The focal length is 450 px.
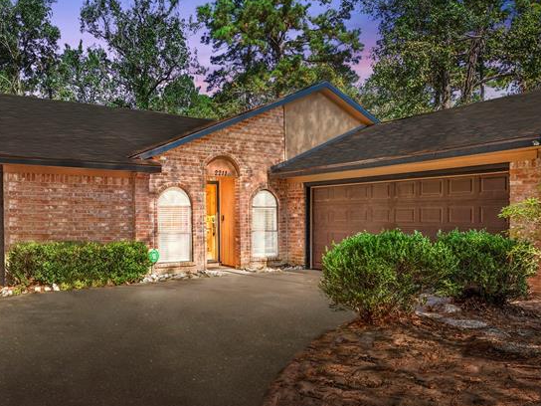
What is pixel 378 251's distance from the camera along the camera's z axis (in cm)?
651

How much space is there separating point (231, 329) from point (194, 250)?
5.93 metres

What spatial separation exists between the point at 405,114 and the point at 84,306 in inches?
958

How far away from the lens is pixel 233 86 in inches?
1196

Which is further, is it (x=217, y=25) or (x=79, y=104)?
(x=217, y=25)

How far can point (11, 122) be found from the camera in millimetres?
11273

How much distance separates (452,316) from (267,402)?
408 centimetres

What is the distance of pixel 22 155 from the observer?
9.33 m

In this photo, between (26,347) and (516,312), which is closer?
(26,347)

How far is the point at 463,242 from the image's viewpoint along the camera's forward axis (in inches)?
321

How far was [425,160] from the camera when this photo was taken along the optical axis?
10535 millimetres

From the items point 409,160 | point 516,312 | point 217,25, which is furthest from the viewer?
point 217,25

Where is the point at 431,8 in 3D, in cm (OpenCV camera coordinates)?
(855, -1064, 2547)

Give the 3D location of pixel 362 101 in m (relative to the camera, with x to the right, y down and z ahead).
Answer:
(7.15, -8.20, 37.24)

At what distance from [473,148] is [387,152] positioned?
2363 mm

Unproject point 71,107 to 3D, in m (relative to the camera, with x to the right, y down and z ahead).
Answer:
(-6.58, -3.13, 14.01)

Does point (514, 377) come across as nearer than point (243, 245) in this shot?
Yes

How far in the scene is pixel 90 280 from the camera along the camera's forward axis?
9.71 meters

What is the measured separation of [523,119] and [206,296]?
7809 millimetres

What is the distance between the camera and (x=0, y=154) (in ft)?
29.9

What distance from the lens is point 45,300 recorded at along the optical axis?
833 cm

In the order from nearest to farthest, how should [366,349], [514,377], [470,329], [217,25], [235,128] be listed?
[514,377] → [366,349] → [470,329] → [235,128] → [217,25]

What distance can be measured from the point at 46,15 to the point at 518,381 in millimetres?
31465
